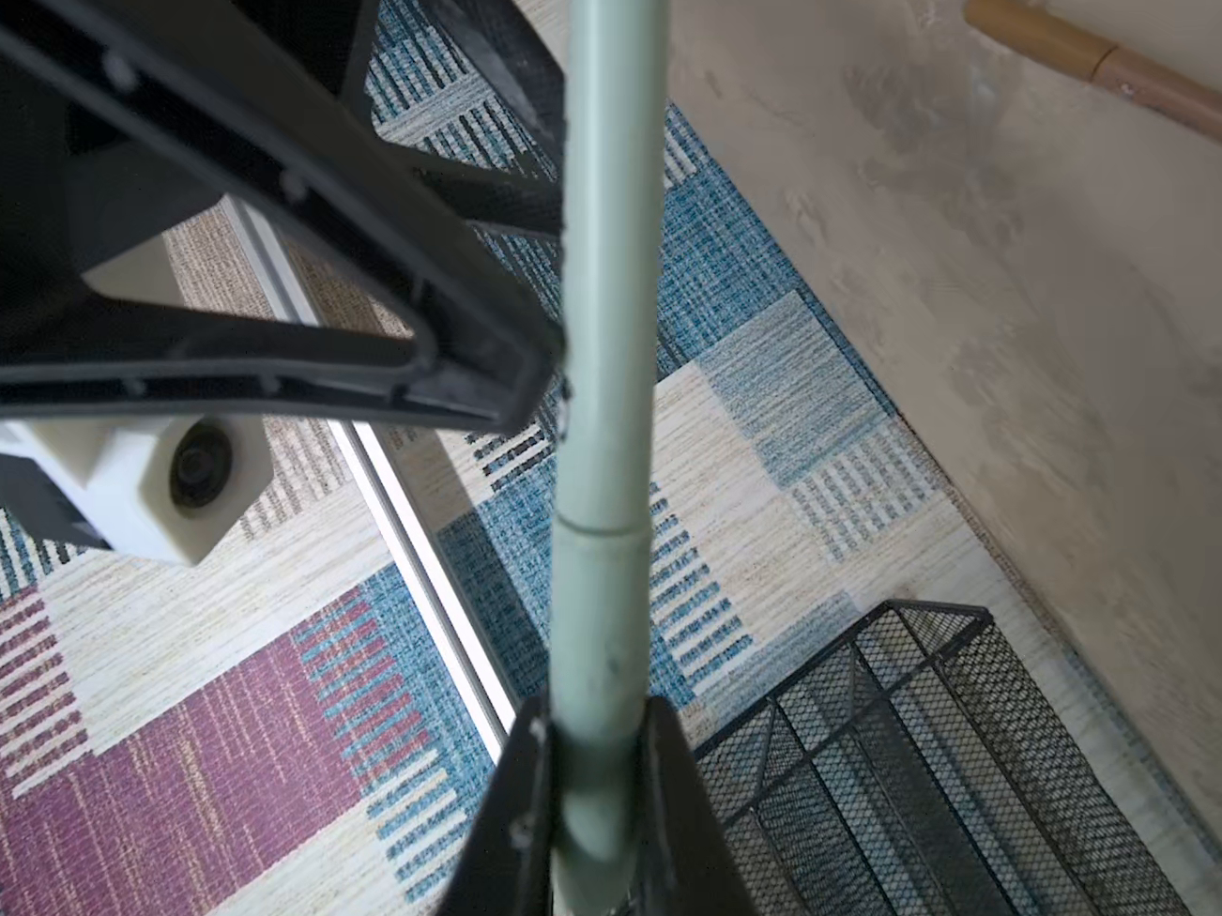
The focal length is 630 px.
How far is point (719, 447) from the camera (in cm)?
54.2
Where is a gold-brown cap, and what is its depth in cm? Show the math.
Location: (1019, 26)
Edges: (966, 1), (1100, 63)
Size in pixels = √((1100 − 966)² + (63 − 1)²) = 148 px
Real size ≈ 5.5 cm
Depth = focal length × real size ÷ size in pixels = 630 × 5.5 ÷ 148 = 23.4 cm
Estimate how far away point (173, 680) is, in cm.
49.8
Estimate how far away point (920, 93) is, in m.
0.315
